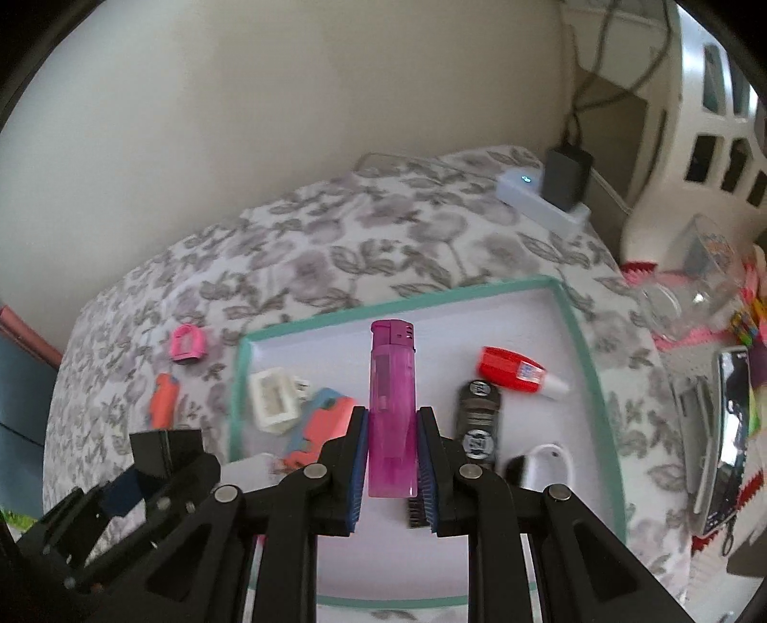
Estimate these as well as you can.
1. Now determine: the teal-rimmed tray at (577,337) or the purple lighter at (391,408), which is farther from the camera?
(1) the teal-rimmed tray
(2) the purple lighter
(1)
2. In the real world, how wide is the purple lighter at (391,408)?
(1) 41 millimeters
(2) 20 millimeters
(2)
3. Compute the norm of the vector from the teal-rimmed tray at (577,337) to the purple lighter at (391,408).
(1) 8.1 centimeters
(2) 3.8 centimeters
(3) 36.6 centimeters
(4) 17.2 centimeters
(4)
